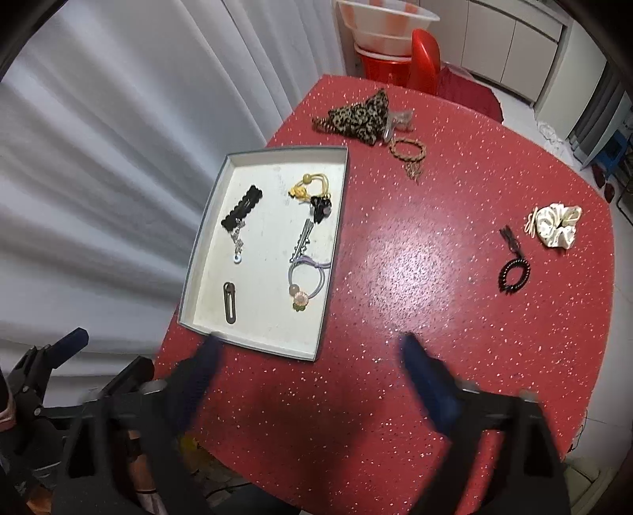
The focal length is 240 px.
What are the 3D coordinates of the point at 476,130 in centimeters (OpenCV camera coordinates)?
(30.7, -25.7, 31.5)

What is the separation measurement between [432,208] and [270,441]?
397 mm

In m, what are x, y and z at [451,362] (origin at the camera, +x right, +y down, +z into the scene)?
(0.177, 0.115, 0.251)

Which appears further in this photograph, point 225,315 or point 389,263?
point 225,315

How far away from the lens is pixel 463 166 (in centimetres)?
30.5

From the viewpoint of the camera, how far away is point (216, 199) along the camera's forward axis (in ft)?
1.21

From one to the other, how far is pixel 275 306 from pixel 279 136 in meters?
0.30

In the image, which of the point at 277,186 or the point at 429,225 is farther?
the point at 277,186

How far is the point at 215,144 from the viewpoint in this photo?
506 mm

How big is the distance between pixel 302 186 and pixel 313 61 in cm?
69.0

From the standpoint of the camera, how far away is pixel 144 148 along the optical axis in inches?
14.76

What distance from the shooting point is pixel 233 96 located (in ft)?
1.46

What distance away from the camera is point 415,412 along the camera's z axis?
9.68 inches

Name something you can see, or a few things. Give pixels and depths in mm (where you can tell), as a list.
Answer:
- white scrunchie (556, 224)
- grey tray (330, 277)
- leopard scrunchie (358, 115): 334 mm
- black coil tie (513, 275)
- red chair (423, 52)
- brown bracelet (408, 151)

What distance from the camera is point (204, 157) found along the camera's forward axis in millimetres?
495

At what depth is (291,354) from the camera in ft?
0.90

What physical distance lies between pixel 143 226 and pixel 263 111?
44.1 cm

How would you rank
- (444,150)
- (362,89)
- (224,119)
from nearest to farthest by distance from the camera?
(444,150) → (362,89) → (224,119)
